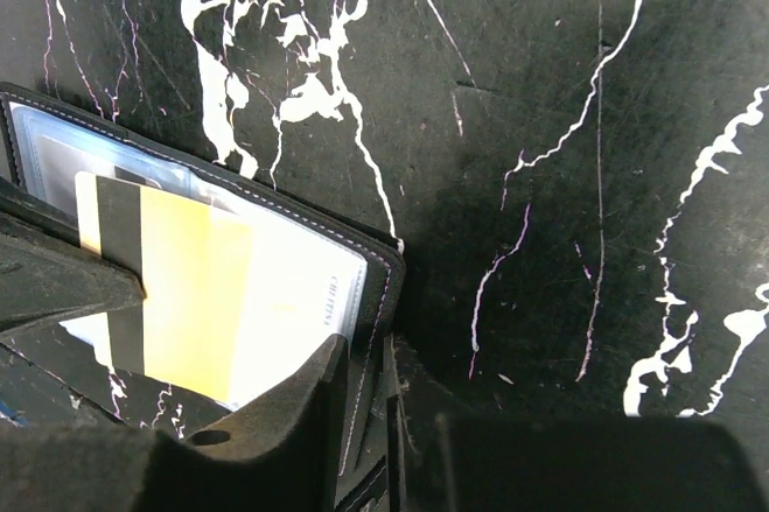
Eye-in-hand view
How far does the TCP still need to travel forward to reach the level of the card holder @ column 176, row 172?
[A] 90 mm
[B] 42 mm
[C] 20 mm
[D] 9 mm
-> B
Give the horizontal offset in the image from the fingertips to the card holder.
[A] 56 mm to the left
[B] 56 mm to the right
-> A
